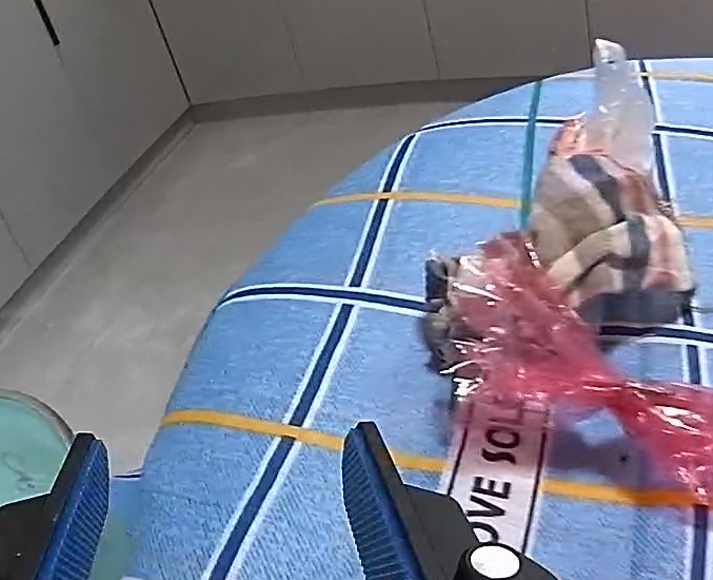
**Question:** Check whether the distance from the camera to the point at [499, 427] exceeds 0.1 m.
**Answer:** yep

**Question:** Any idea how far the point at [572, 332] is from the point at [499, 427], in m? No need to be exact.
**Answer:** ~0.05 m

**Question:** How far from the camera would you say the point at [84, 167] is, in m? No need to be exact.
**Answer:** ~1.57 m

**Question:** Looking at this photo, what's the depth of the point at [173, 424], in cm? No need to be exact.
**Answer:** ~26 cm

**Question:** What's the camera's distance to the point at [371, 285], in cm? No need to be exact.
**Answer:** ~31 cm

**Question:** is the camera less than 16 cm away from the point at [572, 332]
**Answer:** nope

